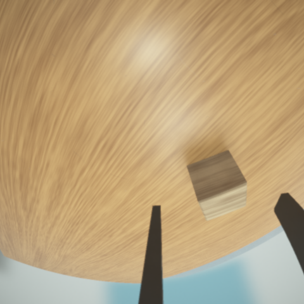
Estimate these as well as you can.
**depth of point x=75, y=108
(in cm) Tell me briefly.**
The z-distance from the camera to point x=75, y=108 is 11.8 cm.

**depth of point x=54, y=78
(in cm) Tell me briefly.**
The z-distance from the camera to point x=54, y=78 is 10.1 cm.

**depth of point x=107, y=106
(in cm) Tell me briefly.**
The z-distance from the camera to point x=107, y=106 is 12.0 cm.

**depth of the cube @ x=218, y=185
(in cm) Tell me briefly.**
The z-distance from the camera to the cube @ x=218, y=185 is 13.6 cm.

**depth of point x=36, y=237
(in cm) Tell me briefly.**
The z-distance from the camera to point x=36, y=237 is 27.3 cm.

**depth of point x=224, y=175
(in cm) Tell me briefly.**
The z-distance from the camera to point x=224, y=175 is 14.0 cm.

